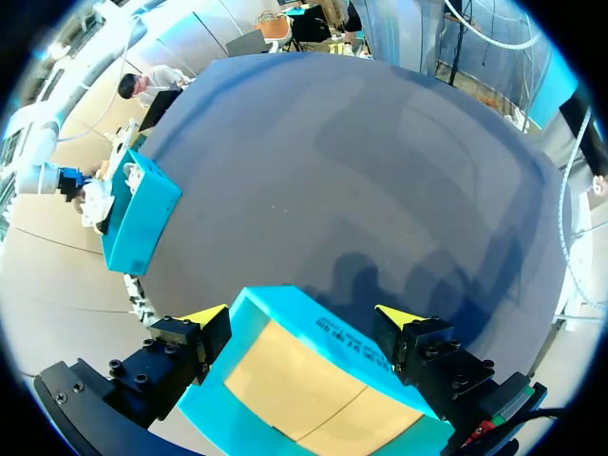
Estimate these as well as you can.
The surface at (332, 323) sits 10in from the camera.
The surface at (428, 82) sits 13in from the camera.
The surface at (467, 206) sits 11in from the camera.
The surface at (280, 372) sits 12in from the camera.
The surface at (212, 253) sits 16in from the camera.
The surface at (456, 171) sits 11in from the camera.
